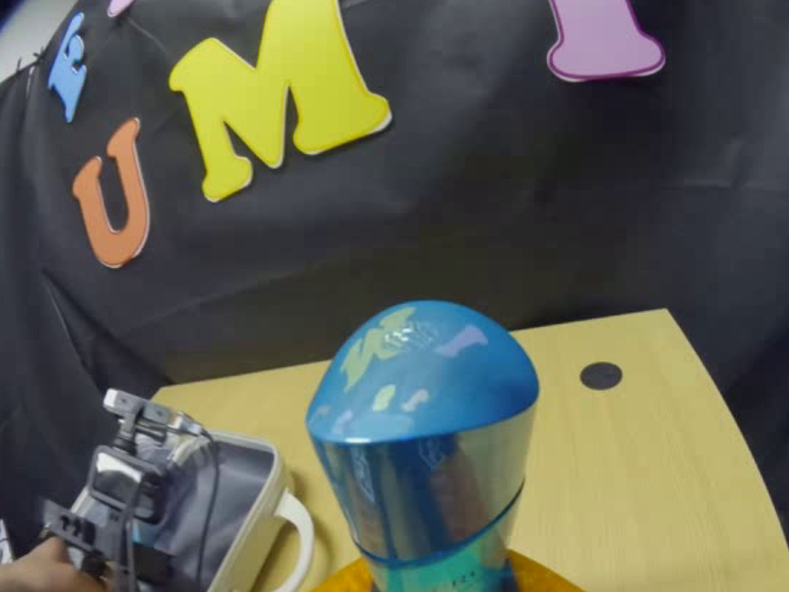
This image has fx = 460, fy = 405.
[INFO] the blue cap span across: 0.040 metres.
